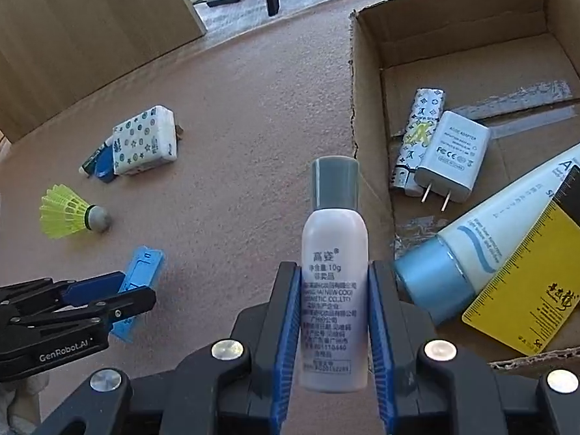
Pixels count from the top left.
Approaching the white charger at 452,163 to sweep it apart from the grey cap at 336,174: come at it from the right or left, in camera terms?
A. right B. left
B

In a left-right flipped copy of this picture, which side would the grey cap at 336,174 be on relative to the white charger at 452,163, right or left?
A. right B. left
A

Is it correct to say that the grey cap at 336,174 sits nearer to the camera than the white charger at 452,163?
A. no B. yes
B

